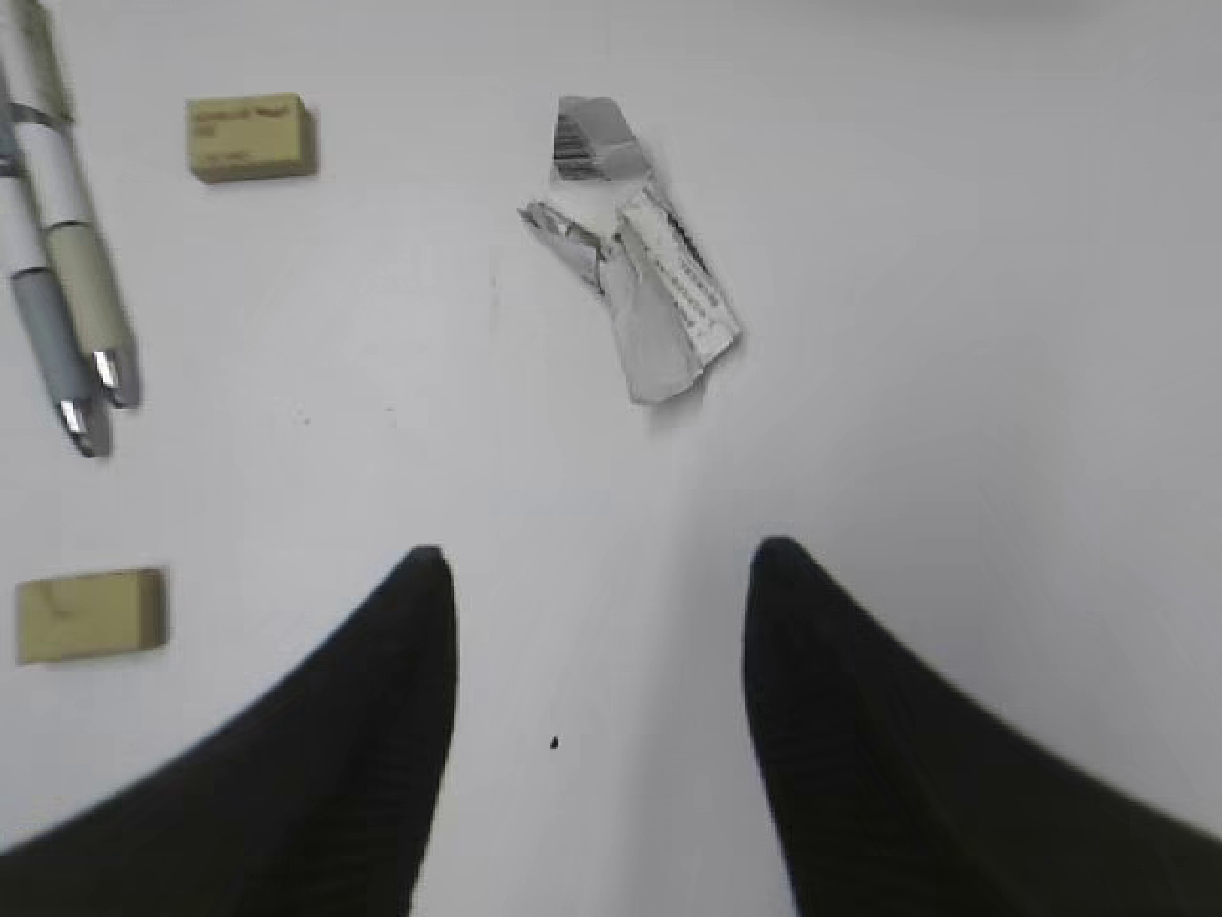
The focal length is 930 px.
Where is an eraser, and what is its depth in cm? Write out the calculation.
Position in the image: (256, 134)
Endpoints: (190, 142), (313, 133)
Apparent span = √((313 − 190)² + (142 − 133)²) = 123 px
Real span ≈ 3.3 cm
Distance from the camera = focal length × real span ÷ apparent span = 930 × 3.3 ÷ 123 = 25.0 cm
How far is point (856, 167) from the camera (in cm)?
27.5
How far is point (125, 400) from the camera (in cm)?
25.6
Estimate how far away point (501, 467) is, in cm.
25.9
